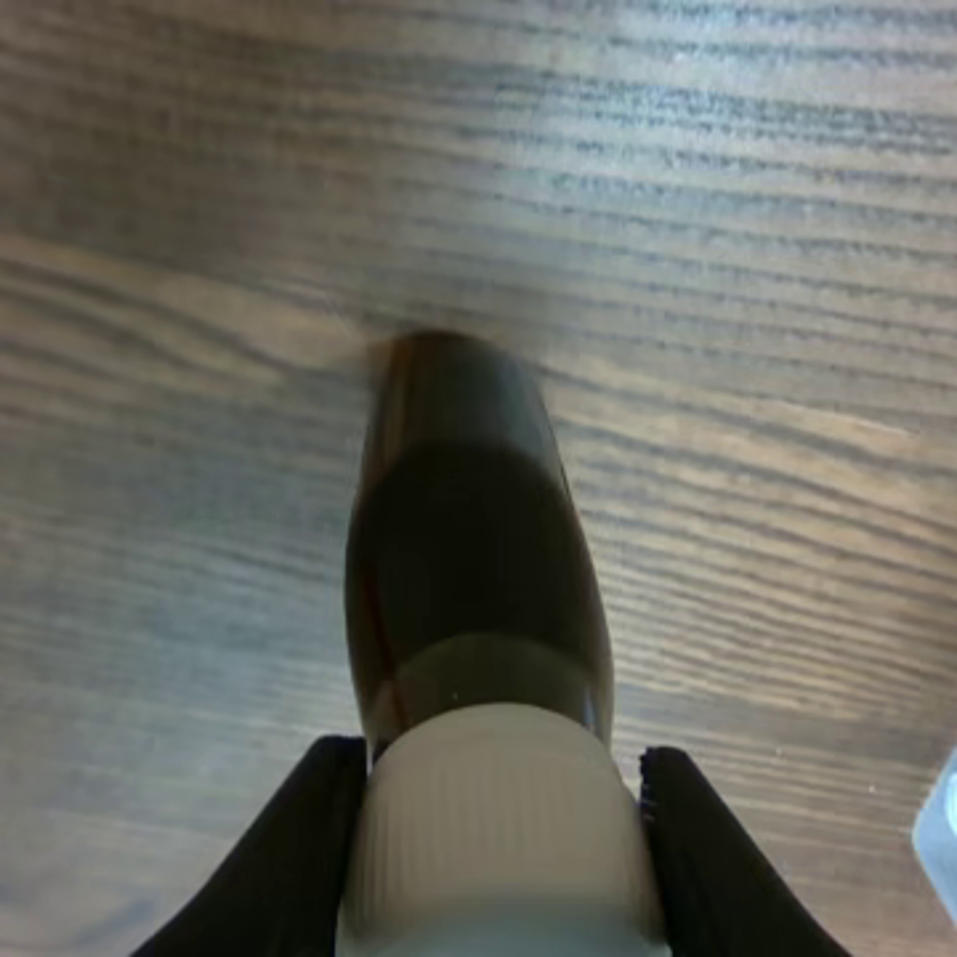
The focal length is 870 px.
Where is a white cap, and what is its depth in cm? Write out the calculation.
Pixel: (498, 820)
Endpoints: (359, 829), (640, 818)
Apparent size = sqrt((640 - 359)^2 + (829 - 818)^2) = 281 px
Physical size ≈ 2.5 cm
Depth = focal length * physical size / apparent size = 870 * 2.5 / 281 = 7.7 cm
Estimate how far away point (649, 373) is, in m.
0.167
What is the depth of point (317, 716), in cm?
19.7
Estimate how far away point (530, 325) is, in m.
0.162
